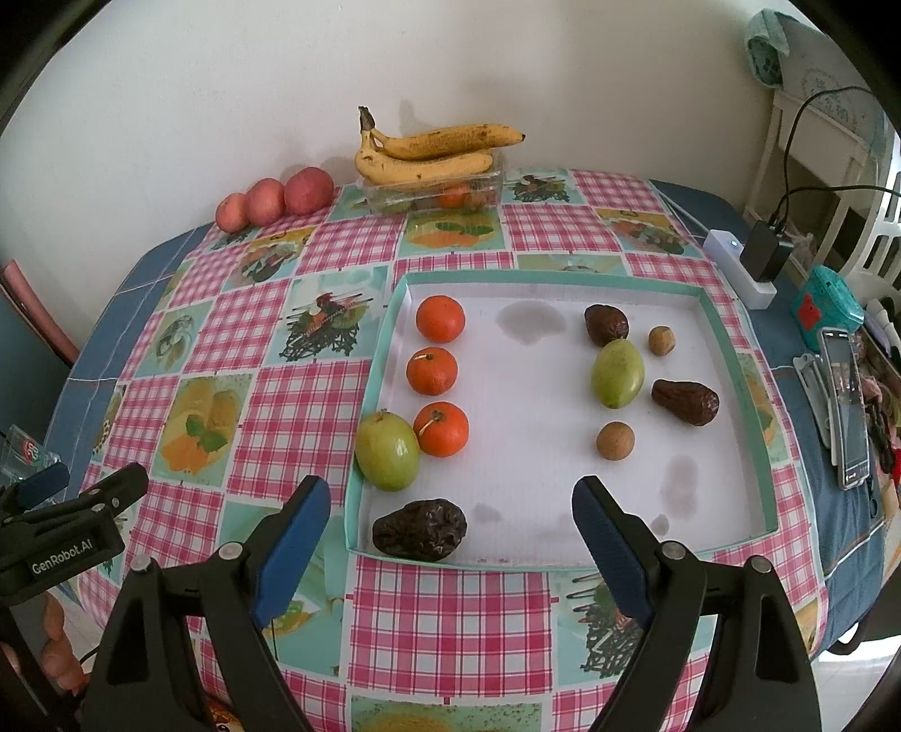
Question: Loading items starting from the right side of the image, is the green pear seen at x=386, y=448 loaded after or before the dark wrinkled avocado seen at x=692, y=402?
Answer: After

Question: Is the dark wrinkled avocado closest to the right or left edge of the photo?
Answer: Right

